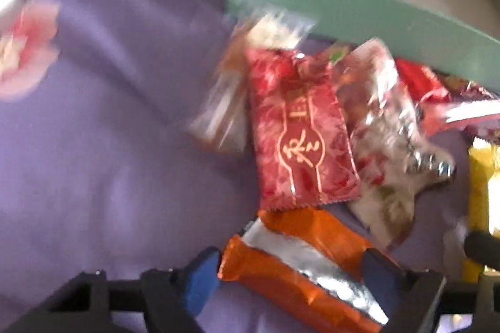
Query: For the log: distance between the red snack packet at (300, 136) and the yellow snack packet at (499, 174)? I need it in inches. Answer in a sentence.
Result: The Euclidean distance from the red snack packet at (300, 136) to the yellow snack packet at (499, 174) measures 5.0 in.
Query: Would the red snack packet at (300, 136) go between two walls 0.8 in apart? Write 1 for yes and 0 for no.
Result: 0
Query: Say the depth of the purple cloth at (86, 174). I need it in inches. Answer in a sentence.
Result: The camera sees the purple cloth at (86, 174) at a depth of 6.6 in.
